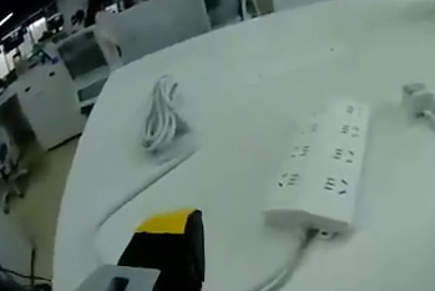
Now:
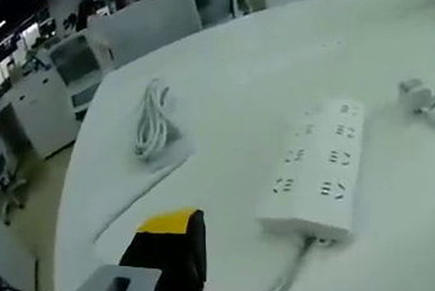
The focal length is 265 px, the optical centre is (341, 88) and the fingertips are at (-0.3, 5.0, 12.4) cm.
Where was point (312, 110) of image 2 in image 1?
[318, 110]
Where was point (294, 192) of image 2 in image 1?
[299, 187]
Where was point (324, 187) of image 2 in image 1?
[328, 183]
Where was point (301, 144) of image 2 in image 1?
[306, 141]
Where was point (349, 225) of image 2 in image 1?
[351, 218]
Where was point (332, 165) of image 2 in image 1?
[336, 162]
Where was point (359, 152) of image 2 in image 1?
[363, 151]
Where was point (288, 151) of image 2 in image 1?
[294, 147]
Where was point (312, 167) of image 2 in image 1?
[317, 163]
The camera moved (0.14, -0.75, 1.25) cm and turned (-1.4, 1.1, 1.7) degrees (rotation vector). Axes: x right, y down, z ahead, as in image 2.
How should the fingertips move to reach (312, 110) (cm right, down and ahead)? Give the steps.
In image 1: (318, 110)
Lens distortion: small
Without the rotation = (318, 110) rotated by (1.4, -1.1, -1.7) degrees = (313, 104)
Shift in y = 104 - 110 = -6 px, too small to triangulate
Depth by eye ≈ 38.5 cm
Right of the camera = (x - centre x) * depth / focal length = (312 - 341) * 38.5 / 265 = -4.2 cm
Down from the camera = (y - centre y) * depth / focal length = (110 - 88) * 38.5 / 265 = 3.2 cm
From the fingertips = (right, down, depth) - fingertips = (-4.2, 3.2, 38.5) - (-0.3, 5.0, 12.4) = (-3.9, -1.8, 26.1) cm
Between the fingers? no
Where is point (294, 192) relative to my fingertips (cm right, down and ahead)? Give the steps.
In image 1: (299, 187)
Lens distortion: too large to triangulate
Depth by eye ≈ 24.1 cm
Right of the camera ≈ -4.5 cm
Down from the camera ≈ 10.1 cm
From the fingertips = (right, down, depth) - fingertips = (-4.5, 10.1, 24.1) - (-0.3, 5.0, 12.4) = (-4.2, 5.1, 11.7) cm
Between the fingers? no
